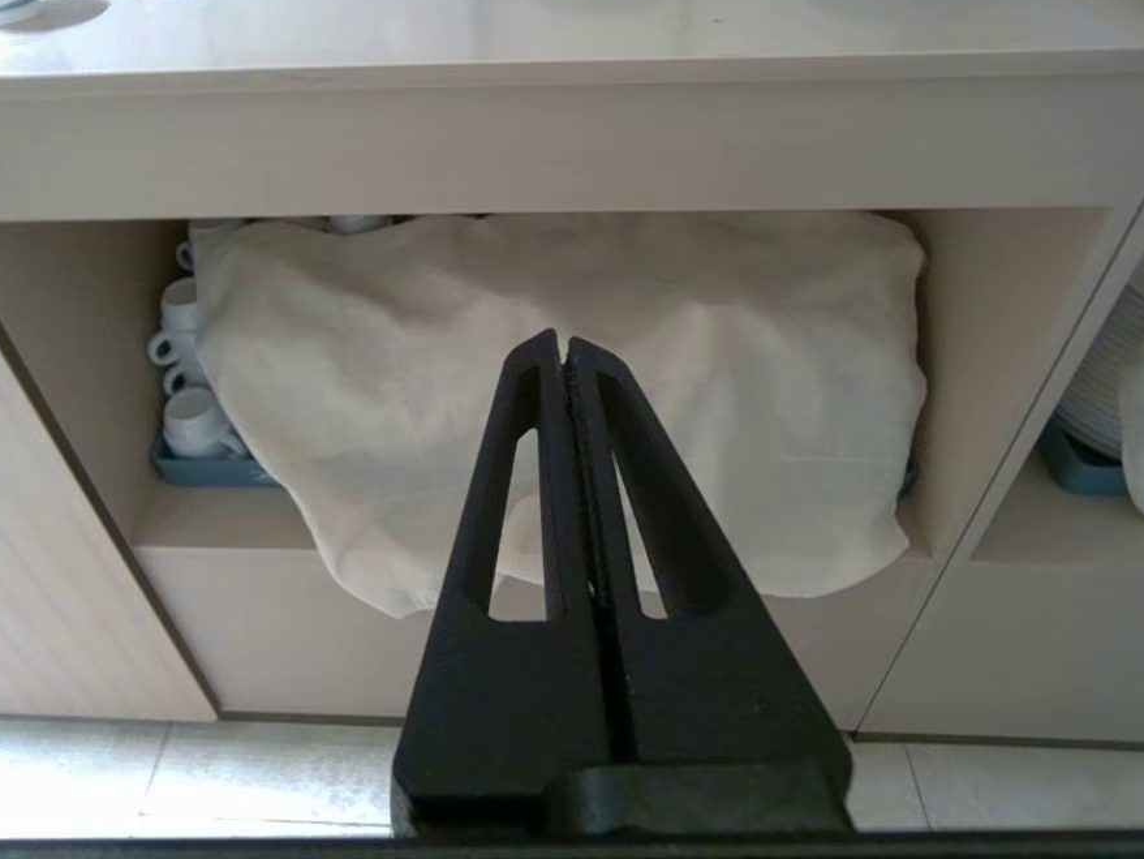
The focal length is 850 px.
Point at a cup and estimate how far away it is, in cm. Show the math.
Position in the image: (196, 420)
Edge pixels: (200, 387), (200, 456)
Apparent size = 456 − 387 = 69 px
Real size ≈ 7.5 cm
Distance = focal length × real size / apparent size = 850 × 7.5 / 69 = 92.4 cm
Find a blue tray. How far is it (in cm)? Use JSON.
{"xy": [190, 472], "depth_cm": 93.5}
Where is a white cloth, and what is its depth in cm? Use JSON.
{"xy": [752, 309], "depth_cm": 78.8}
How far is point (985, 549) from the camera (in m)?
0.837
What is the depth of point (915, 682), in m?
0.986
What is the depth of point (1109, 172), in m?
0.543
